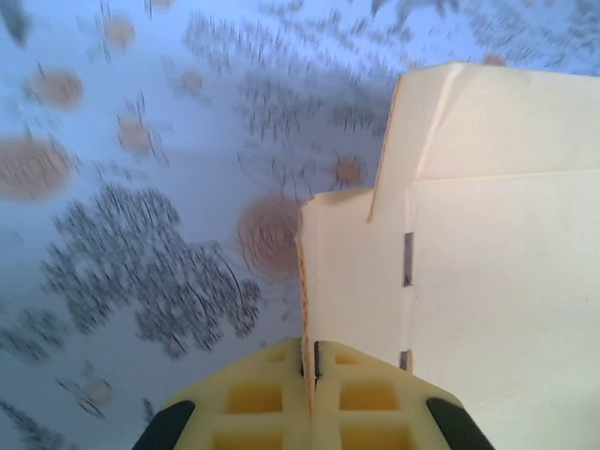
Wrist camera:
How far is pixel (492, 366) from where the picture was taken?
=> about 6.2in
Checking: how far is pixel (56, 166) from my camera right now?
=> about 5.7in
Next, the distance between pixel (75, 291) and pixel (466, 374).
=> about 6.2in
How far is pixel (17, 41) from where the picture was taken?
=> about 6.2in
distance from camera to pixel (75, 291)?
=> about 5.2in
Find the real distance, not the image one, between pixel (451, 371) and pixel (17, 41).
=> about 9.1in
